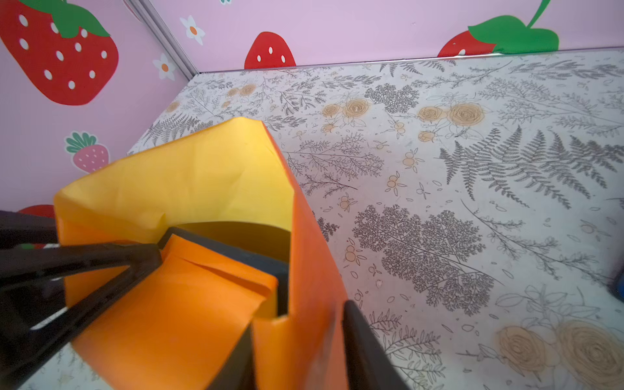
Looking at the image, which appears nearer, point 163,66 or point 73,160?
point 73,160

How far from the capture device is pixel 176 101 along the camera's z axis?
0.56 metres

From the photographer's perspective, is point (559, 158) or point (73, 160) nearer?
point (559, 158)

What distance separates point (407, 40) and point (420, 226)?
32.7 cm

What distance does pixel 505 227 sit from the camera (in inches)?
8.23

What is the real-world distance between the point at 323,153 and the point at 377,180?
3.54 inches

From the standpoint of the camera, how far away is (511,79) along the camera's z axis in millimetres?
296

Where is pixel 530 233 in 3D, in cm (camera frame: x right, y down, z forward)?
(20.6, 3.6, 20.1)

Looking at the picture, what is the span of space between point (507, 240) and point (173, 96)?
779 mm

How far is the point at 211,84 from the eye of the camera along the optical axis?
1.821ft

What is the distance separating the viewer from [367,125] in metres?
0.33

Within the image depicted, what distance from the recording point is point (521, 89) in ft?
0.93

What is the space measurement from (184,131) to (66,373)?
1.284 ft

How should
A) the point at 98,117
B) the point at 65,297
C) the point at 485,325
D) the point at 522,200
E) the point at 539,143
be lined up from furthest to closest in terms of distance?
the point at 98,117
the point at 539,143
the point at 522,200
the point at 485,325
the point at 65,297

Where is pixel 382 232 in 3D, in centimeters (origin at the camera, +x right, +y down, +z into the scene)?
(8.2, 4.2, 24.1)

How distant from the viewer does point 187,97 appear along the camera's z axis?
0.56 metres

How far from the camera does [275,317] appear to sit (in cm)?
10.0
